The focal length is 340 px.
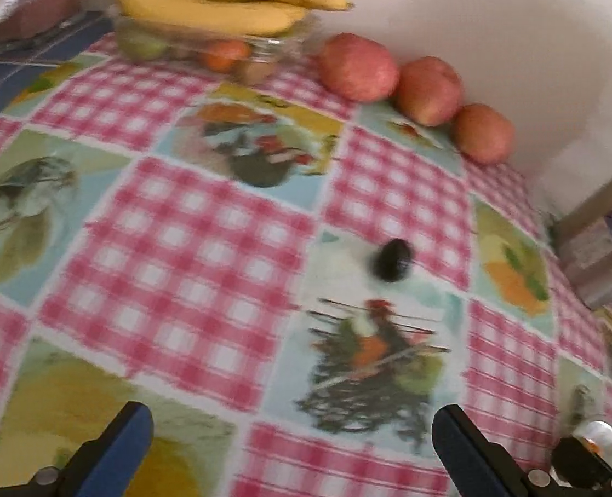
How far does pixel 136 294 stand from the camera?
0.502ft

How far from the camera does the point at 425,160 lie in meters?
0.295

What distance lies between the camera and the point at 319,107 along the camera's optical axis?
0.288 meters

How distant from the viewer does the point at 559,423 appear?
0.198 metres

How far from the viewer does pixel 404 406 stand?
6.57 inches

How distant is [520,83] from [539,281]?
235 millimetres

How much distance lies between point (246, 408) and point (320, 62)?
0.300 metres

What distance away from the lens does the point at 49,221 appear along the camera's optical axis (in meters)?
0.156

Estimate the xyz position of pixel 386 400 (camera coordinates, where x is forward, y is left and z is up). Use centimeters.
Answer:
(16.6, -4.5, -8.1)

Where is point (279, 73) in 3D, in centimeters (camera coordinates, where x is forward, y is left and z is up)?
(30.1, 2.4, 17.6)

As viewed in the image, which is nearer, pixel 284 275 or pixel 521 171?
pixel 284 275

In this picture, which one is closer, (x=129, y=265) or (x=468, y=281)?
(x=129, y=265)

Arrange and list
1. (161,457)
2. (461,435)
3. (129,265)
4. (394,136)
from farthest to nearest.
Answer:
1. (394,136)
2. (129,265)
3. (161,457)
4. (461,435)

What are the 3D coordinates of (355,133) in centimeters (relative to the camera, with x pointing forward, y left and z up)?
(27.9, -4.3, 10.1)

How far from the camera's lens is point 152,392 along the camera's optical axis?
13.1 cm

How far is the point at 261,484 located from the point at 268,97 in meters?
0.285

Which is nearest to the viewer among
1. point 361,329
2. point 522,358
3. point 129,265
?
point 129,265

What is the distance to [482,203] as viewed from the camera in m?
0.294

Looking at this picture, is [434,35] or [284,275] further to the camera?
[434,35]

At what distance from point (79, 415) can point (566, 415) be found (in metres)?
0.359

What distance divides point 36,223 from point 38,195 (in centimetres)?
2.3

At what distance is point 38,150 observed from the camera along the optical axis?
0.582 ft

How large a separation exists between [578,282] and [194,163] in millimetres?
408
